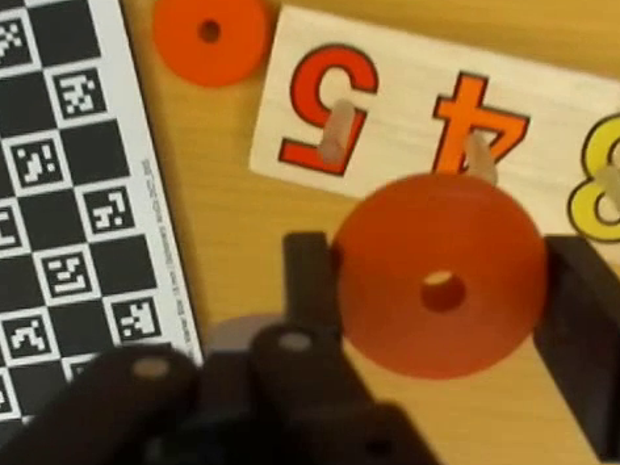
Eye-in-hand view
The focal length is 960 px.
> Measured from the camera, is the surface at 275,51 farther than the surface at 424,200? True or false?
True.
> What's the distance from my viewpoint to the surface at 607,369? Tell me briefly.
I'd say 141 mm.
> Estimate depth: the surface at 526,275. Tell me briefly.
Maybe 162 mm.
